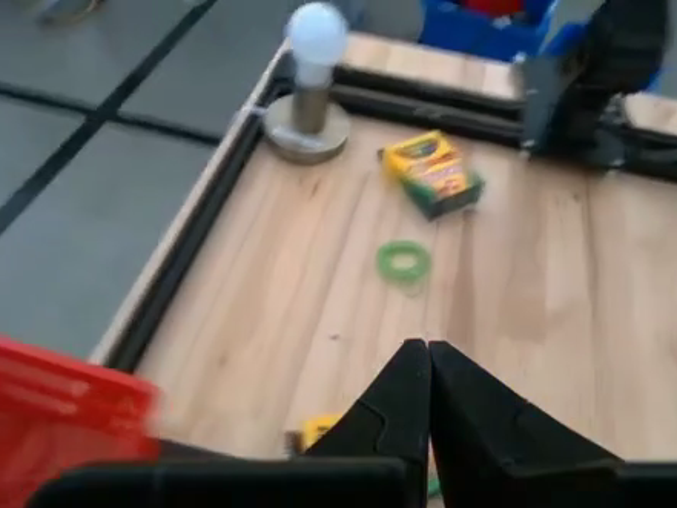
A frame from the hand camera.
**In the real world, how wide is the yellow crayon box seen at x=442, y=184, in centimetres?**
10.0 cm.

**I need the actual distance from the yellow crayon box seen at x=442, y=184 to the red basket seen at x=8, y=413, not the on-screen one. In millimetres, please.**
412 mm.

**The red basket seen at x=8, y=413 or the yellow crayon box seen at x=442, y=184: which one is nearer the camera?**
The red basket.

